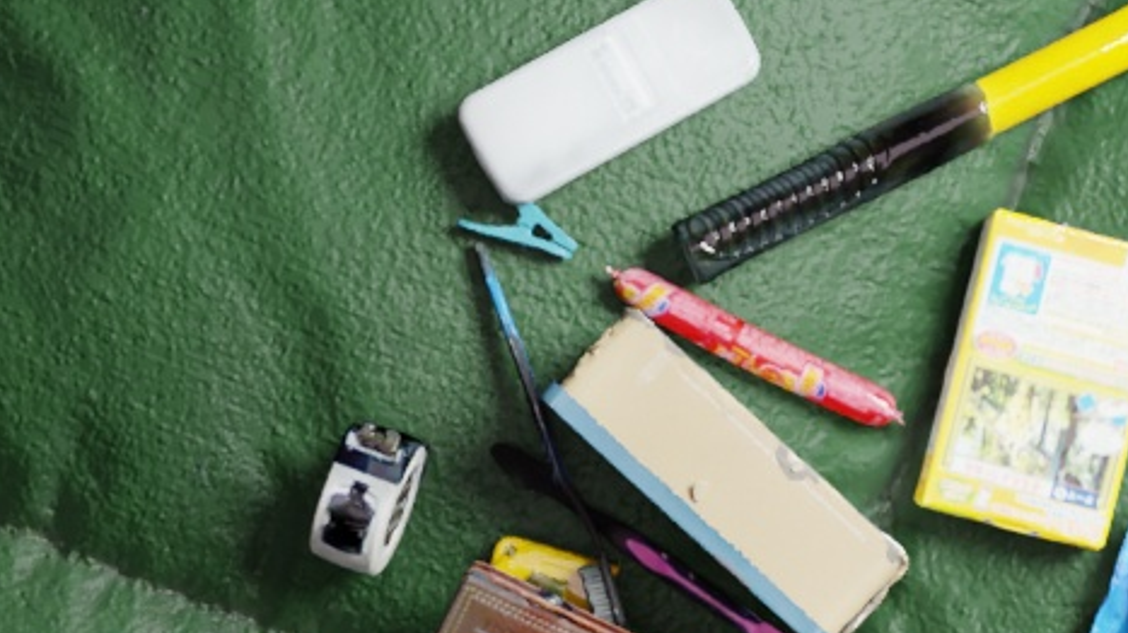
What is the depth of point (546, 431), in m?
1.00
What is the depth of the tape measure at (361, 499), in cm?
98.9
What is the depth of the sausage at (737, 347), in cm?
101.6
